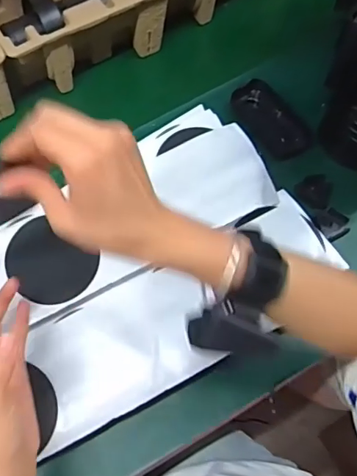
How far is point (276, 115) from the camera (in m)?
0.582
